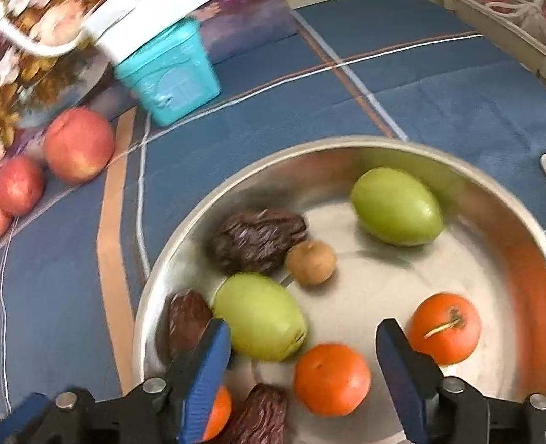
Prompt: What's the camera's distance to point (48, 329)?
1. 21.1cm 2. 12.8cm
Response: 1

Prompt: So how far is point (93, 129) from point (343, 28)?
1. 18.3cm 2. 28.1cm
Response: 2

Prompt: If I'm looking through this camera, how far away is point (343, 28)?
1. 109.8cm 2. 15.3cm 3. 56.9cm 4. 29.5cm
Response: 4

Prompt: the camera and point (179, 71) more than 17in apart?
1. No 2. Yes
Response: 1

